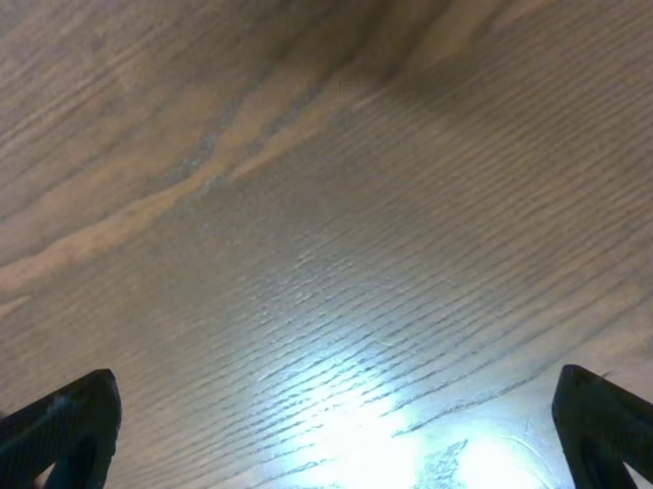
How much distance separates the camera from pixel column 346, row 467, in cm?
24.4
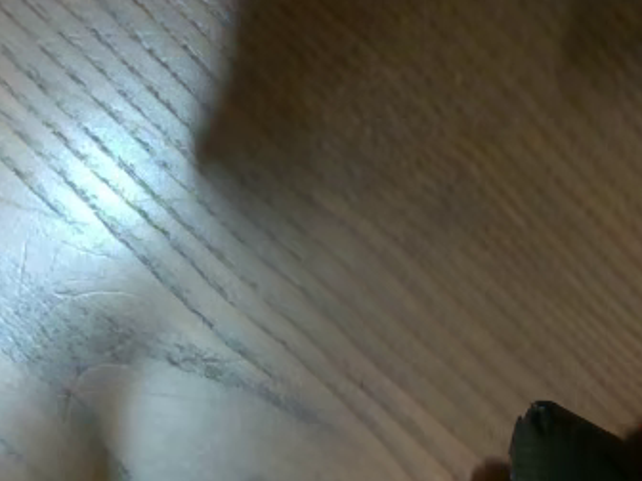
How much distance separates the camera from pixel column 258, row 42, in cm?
14.1
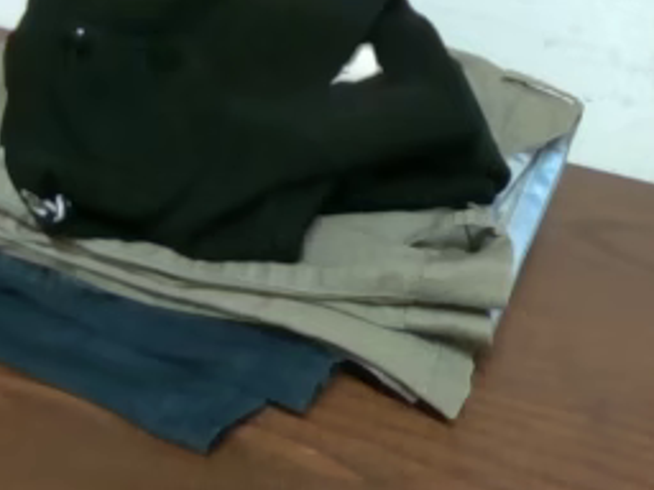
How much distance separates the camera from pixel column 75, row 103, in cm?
35.5
